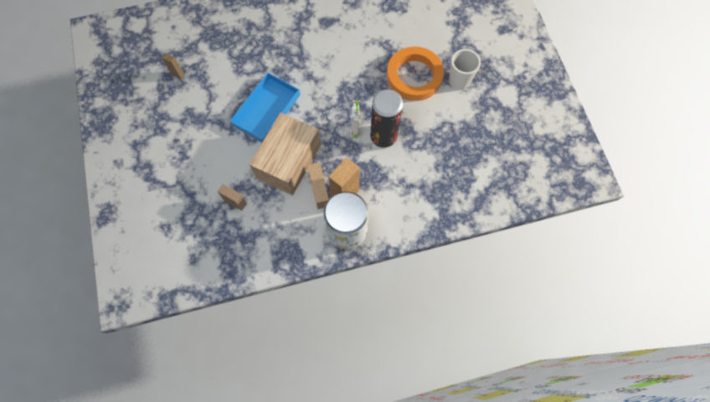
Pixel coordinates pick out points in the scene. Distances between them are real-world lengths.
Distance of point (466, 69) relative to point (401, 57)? 13 centimeters.
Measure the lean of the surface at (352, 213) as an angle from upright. 90 degrees.
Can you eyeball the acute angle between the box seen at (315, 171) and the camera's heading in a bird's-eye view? 14 degrees.
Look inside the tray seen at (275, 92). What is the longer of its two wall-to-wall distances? 13 centimeters.
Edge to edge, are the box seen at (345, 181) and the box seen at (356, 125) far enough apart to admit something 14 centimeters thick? No.
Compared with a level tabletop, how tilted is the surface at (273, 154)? 0 degrees.
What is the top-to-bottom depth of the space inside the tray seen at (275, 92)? 2 centimeters.
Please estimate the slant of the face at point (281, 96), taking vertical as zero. 90 degrees.
